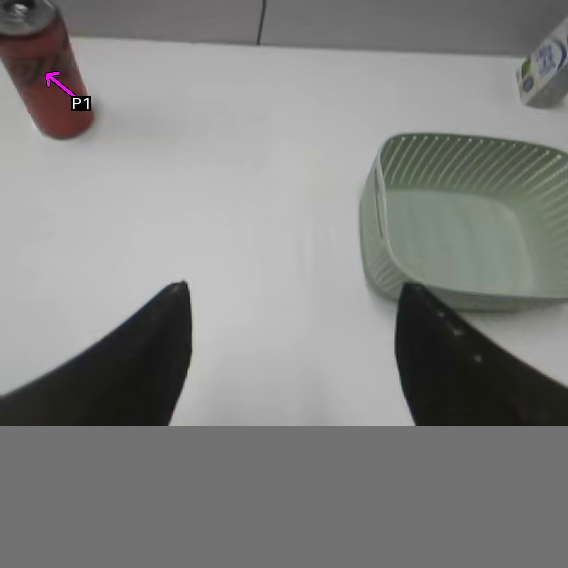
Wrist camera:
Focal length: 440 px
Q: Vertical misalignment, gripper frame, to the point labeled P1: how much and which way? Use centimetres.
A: 3.3 cm up
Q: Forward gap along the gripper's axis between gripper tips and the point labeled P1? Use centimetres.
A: 32.5 cm
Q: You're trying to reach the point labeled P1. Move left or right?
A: left
